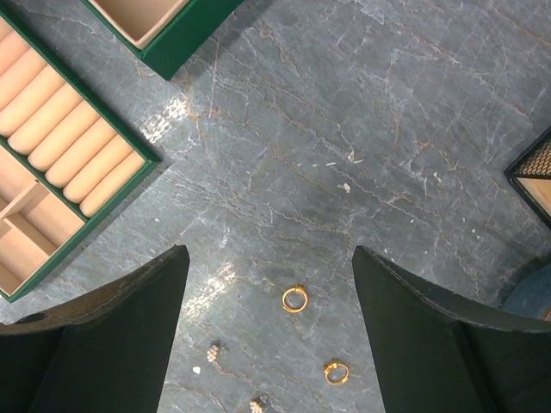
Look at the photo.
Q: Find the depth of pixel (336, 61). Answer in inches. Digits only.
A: 10.3
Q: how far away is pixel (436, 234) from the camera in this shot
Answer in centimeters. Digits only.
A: 28.5
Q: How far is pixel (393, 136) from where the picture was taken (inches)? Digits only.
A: 10.7
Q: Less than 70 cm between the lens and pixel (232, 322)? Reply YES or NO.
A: YES
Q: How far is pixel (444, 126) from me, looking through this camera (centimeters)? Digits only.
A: 27.2
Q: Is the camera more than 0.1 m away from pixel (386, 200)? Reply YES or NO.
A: YES
